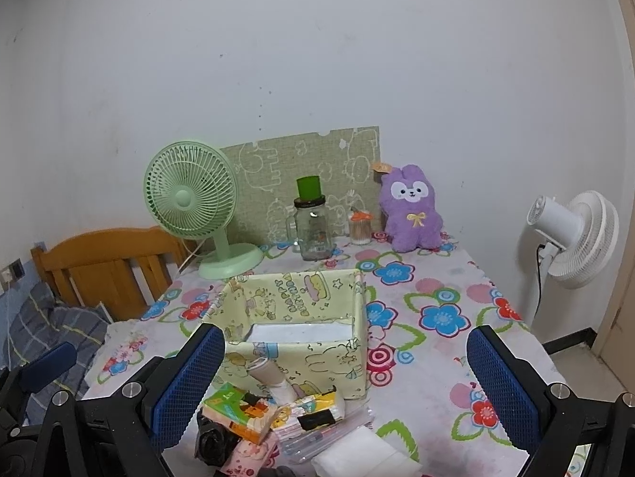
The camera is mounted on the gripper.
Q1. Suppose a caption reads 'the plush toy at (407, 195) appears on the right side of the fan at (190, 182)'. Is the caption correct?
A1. yes

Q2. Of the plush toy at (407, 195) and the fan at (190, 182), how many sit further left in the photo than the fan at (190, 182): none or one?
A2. none

